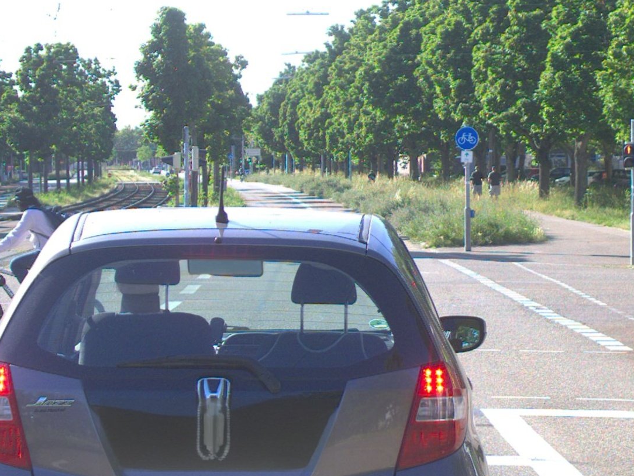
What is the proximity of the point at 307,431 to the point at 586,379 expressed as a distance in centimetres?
1311

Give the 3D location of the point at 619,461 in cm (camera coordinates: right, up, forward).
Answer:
(187, -137, 1236)

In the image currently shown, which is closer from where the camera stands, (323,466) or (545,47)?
(323,466)

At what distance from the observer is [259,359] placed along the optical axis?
817cm

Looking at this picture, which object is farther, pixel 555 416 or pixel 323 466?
pixel 555 416

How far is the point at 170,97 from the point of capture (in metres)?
57.4

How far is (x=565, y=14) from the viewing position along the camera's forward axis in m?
75.2

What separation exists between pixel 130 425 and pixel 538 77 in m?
71.6

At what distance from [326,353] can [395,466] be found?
1.54 m

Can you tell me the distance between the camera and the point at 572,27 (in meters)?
68.9

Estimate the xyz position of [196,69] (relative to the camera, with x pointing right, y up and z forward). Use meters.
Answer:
(-3.38, 4.68, 56.32)

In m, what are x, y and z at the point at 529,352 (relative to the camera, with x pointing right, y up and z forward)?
(2.25, -1.20, 21.20)

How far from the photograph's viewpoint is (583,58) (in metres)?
66.1

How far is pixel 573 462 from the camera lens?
12.3 metres

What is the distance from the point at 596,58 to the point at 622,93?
37.0 feet

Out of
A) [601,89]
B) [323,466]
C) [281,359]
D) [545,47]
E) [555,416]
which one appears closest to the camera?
[323,466]

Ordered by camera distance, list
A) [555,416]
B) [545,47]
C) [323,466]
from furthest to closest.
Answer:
[545,47], [555,416], [323,466]

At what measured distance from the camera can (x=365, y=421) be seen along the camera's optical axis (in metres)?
5.71

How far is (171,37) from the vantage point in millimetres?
56719

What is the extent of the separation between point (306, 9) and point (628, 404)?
5843cm

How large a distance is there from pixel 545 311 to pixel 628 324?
3022 mm

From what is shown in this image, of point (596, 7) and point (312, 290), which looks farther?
point (596, 7)

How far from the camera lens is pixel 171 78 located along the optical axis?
56.8m
